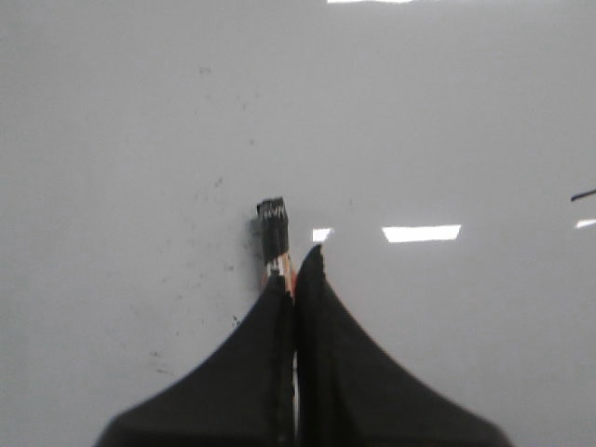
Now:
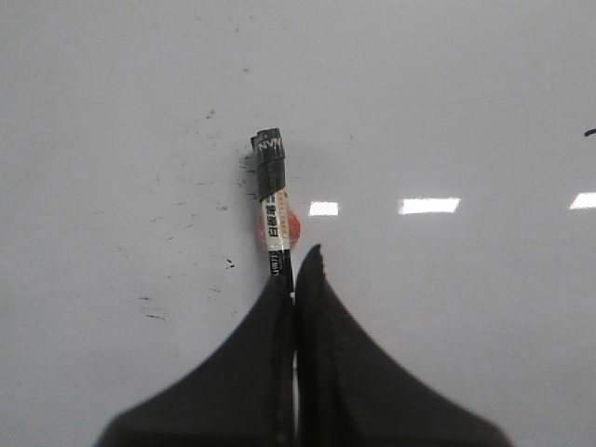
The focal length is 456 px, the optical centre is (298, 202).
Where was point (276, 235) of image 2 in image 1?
hidden
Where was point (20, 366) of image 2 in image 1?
[37, 418]
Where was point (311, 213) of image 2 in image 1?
hidden
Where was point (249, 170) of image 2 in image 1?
[254, 233]
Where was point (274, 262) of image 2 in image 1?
hidden
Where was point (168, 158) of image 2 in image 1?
[179, 222]
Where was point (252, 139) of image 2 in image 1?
[258, 207]
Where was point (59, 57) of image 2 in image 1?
[82, 129]
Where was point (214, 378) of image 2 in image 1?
on the gripper
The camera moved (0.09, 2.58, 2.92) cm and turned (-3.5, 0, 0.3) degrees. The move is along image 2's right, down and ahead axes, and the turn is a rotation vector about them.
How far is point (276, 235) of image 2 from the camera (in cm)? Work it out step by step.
In image 1: hidden, so can't triangulate
Depth by eye ≈ 29.9 cm
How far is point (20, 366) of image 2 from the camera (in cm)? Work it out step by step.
In image 1: (37, 418)
Lens distortion: small
With the camera's turn undone = (37, 418) rotated by (3.5, 0, -0.3) degrees = (45, 386)
Shift in x = 45 − 20 = 25 px
Pixels from centre = 45 − 298 = -253 px
Depth = (focal length × move right − pixels from centre × move ahead) / shift = (456 × 0.09 − (-253) × 2.92) / 25 = (41.04 − (-738.76)) / 25 = 779.8 / 25 = 31.2 cm
